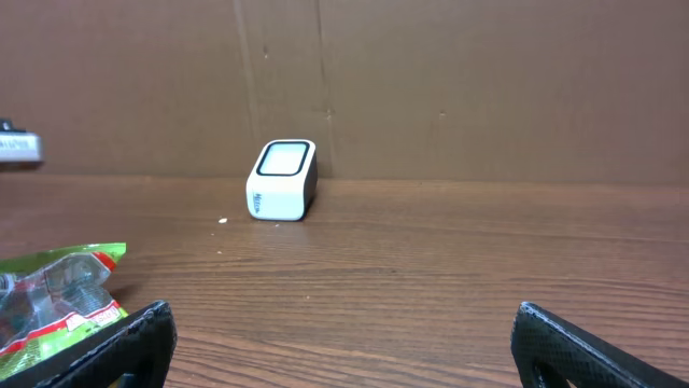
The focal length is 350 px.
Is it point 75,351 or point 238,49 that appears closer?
point 75,351

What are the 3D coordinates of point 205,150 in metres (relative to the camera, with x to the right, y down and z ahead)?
(-0.276, -0.086, 0.707)

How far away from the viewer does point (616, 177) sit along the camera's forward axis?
563 millimetres

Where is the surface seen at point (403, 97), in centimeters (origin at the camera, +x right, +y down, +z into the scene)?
(10.3, -15.9, 58.5)

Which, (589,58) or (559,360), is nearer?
(559,360)

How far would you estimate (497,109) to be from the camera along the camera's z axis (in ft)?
1.840

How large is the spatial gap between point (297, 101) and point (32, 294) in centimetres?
44.9

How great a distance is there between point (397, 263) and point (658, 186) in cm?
45.9

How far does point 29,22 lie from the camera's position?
2.210 feet

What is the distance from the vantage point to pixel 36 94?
739 millimetres

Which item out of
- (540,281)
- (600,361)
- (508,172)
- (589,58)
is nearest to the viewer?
(600,361)

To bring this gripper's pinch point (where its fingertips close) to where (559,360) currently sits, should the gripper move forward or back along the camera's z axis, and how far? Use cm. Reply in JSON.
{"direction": "back", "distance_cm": 2.0}

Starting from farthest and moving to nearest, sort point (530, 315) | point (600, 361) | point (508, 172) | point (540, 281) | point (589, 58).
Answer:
point (508, 172) → point (589, 58) → point (540, 281) → point (530, 315) → point (600, 361)

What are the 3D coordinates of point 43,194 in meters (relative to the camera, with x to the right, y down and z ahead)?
(-0.601, 0.004, 0.697)

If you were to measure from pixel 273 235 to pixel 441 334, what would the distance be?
26.6 centimetres

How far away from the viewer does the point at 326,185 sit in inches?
25.16

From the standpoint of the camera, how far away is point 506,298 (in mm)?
355

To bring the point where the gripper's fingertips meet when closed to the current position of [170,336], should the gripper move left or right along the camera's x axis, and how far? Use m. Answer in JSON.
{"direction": "left", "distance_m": 0.046}

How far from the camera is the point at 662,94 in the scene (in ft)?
1.656

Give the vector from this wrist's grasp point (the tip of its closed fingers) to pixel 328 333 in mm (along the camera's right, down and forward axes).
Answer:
(-12, 99, 236)

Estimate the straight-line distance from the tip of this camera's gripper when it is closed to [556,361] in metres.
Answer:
0.051

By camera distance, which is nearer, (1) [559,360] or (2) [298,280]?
(1) [559,360]

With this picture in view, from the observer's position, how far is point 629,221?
0.464 m

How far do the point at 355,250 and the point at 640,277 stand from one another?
31.0cm

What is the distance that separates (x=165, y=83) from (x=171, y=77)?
21mm

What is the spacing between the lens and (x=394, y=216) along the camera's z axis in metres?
0.522

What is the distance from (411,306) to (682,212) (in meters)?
0.422
